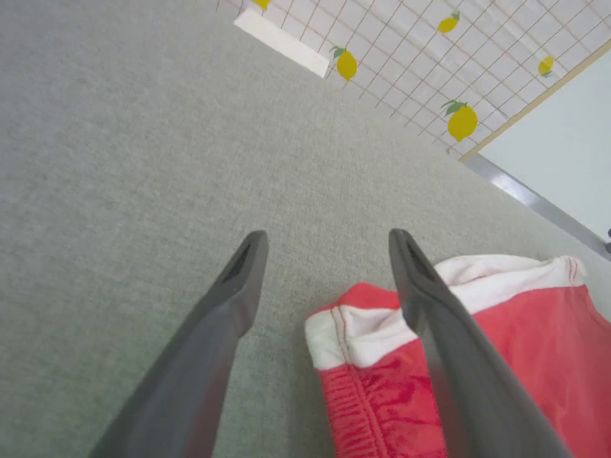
1. How far back from the lens is the spot at column 44, row 329? Give it in mm. Leave out the unit.
107
2. What's the additional depth of the spot at column 525, row 239 compared with the spot at column 385, row 413? Give it in mm. Leave out the unit.
175
3. If I drew a straight line from the spot at column 385, row 413 to the spot at column 525, row 239, how long would it be? Give it in mm. Leave out the unit.
263
4. Less than 30 mm from the camera: is that where the spot at column 456, row 330 is?
No
5. does the spot at column 276, row 321 exceed 300 mm in distance from the camera
No
